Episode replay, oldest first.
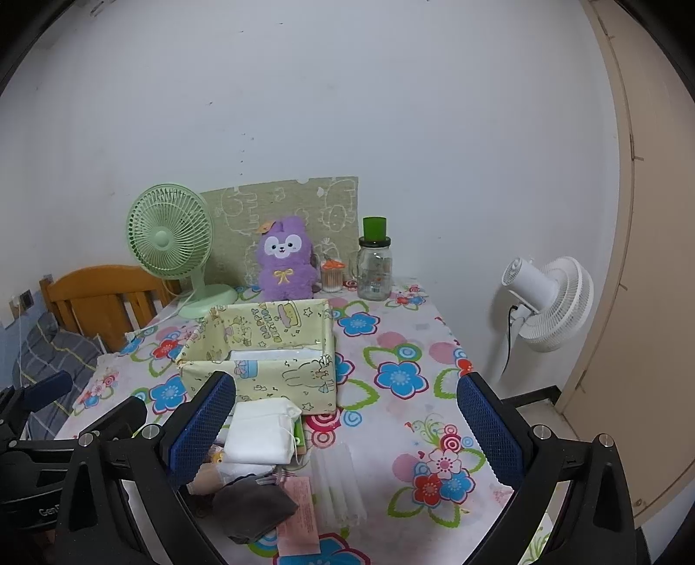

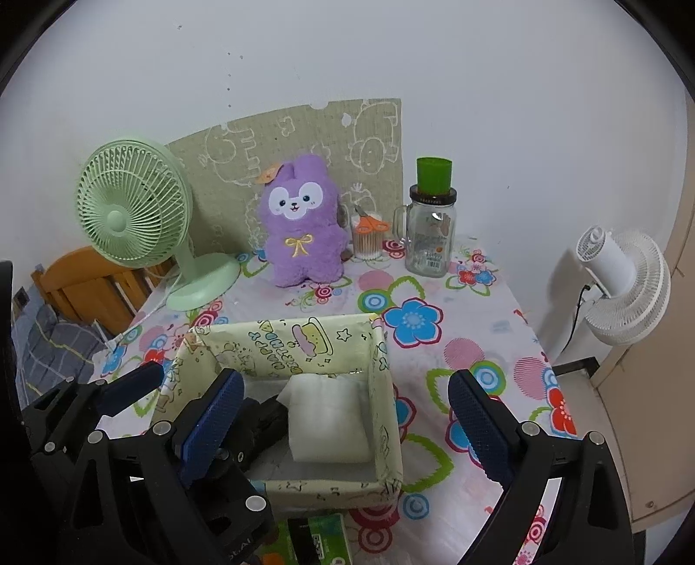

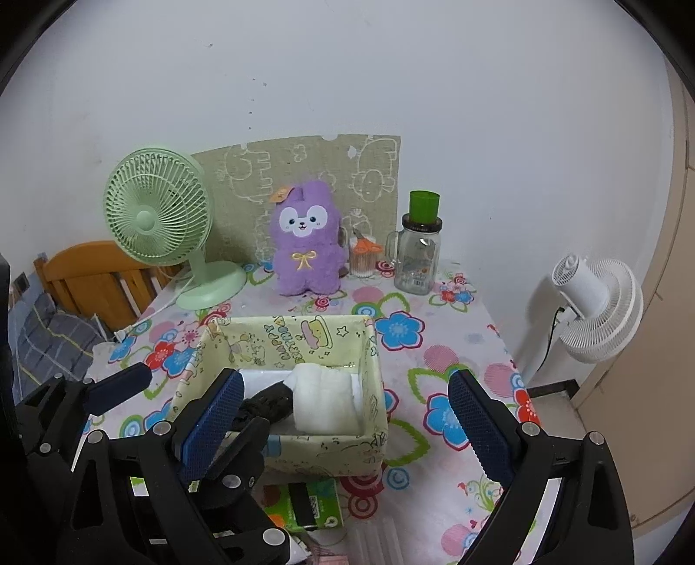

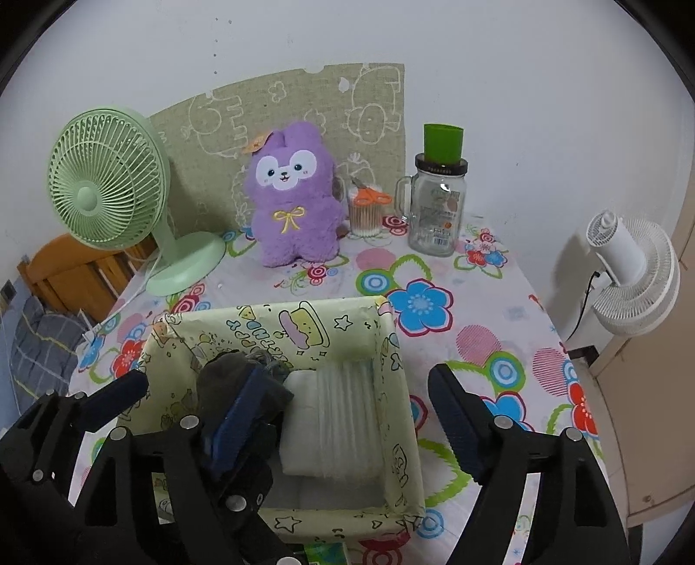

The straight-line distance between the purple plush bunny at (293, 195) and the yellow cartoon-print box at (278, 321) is 214 millimeters.
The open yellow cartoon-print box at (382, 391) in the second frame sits 182 millimeters from the camera.
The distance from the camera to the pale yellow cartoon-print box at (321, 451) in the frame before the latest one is 181 millimeters.
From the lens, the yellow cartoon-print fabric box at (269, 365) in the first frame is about 276 millimeters away.
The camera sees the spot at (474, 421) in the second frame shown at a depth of 83 millimeters.
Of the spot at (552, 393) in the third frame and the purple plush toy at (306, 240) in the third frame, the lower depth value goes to the purple plush toy at (306, 240) in the third frame.
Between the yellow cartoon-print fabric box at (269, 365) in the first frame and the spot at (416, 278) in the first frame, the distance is 564 millimeters.
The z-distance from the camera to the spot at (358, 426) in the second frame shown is 222 millimeters.
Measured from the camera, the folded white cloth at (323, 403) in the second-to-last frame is 267 millimeters away.
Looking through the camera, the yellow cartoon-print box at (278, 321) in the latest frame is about 197 millimeters away.
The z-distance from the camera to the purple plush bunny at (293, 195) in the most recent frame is 341 millimeters.
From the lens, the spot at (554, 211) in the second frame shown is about 460 millimeters away.
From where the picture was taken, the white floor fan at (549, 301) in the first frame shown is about 564 millimeters away.
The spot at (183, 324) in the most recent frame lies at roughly 195 millimeters from the camera.
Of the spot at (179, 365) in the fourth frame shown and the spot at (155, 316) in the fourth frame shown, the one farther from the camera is the spot at (155, 316) in the fourth frame shown.
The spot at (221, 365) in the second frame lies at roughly 275 millimeters from the camera.
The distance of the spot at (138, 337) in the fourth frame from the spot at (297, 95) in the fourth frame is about 445 millimeters.
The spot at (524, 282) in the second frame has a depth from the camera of 591 millimeters.
